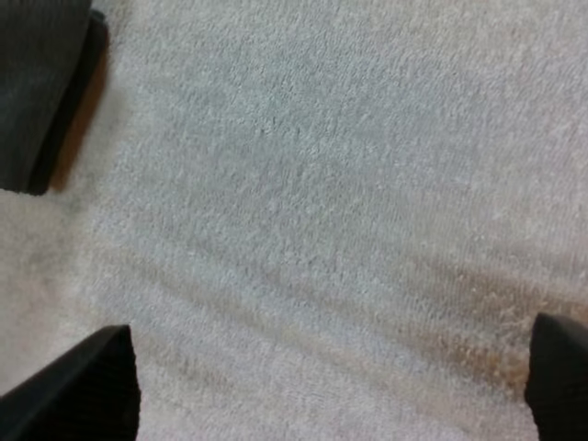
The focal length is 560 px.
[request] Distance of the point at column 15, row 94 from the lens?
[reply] approx. 0.397 meters
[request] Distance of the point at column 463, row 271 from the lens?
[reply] approx. 0.287 meters
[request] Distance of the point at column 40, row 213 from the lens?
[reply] approx. 0.441 meters
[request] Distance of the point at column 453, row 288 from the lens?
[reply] approx. 0.288 meters
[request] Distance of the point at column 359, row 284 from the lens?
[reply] approx. 0.312 meters
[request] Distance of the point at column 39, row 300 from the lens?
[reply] approx. 0.426 meters
